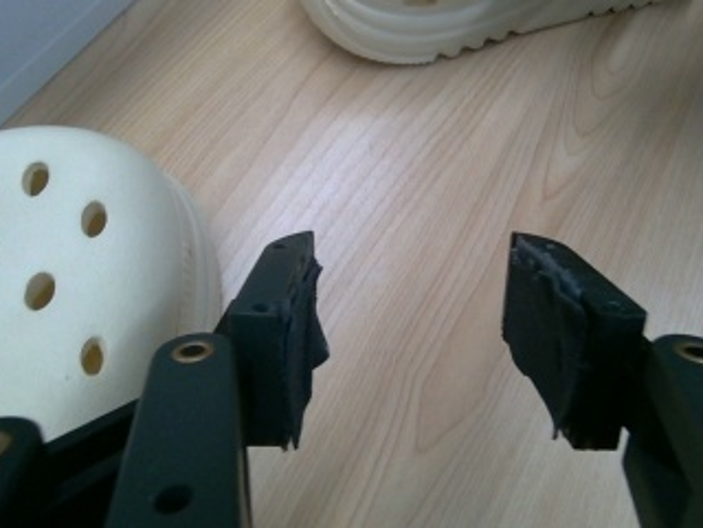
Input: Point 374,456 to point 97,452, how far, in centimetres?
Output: 12.1
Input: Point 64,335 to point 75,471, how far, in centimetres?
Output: 6.0
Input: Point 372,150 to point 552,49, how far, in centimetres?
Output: 12.7
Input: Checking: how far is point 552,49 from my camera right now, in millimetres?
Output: 259
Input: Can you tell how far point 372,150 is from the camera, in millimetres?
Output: 220
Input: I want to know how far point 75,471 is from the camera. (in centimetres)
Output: 6.3
